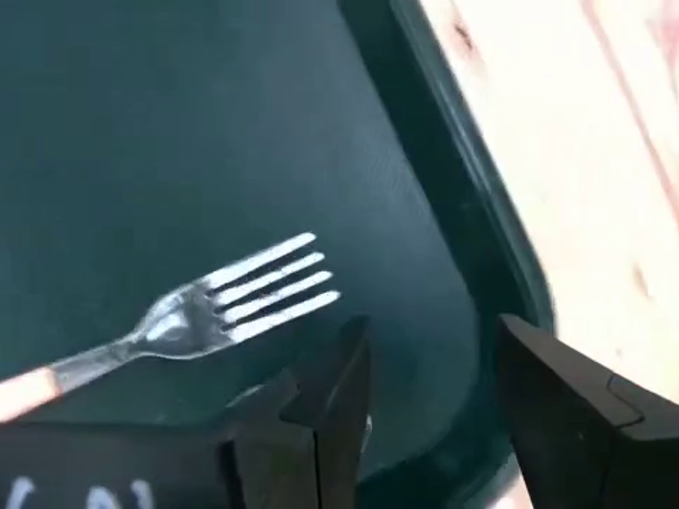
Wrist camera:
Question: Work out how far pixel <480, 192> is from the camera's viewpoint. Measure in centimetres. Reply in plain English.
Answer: Maybe 15cm.

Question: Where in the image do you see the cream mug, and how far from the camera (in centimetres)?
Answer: No cream mug in view, so I can't say.

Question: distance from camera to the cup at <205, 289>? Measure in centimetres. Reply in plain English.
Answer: I can't see the cup here.

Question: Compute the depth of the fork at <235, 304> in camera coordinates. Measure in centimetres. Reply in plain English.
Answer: It's roughly 16cm from the lens.

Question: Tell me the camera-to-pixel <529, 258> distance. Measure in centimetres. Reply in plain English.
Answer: That's 15cm.

